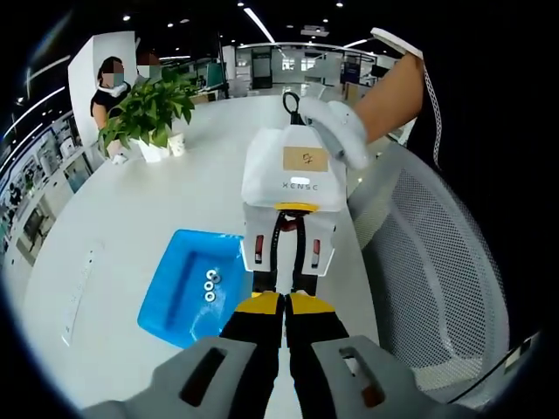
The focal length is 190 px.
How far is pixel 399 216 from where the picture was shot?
270 mm

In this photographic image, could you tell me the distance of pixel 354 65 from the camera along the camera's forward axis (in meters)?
3.848

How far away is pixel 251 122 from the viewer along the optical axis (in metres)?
0.782

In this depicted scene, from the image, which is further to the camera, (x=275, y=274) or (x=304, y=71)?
(x=304, y=71)

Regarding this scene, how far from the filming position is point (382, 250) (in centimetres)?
29.0

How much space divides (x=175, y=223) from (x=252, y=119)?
692mm

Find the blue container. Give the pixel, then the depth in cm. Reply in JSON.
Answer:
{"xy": [175, 306], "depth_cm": 21.0}

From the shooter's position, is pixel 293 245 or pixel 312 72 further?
pixel 312 72

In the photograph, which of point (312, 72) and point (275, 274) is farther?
point (312, 72)

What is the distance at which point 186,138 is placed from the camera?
2.281ft

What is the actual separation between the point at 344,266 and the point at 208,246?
0.214 metres

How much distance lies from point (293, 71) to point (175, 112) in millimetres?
5430

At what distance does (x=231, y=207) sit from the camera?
1.209 ft

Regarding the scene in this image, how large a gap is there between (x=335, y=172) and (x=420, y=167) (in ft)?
0.766

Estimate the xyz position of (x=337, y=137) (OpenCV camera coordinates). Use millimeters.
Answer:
(34, -44, 104)

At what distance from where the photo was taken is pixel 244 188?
11.8 centimetres

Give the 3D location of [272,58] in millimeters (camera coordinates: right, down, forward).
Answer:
(-305, -4484, 4109)

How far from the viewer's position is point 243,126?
74.7 cm
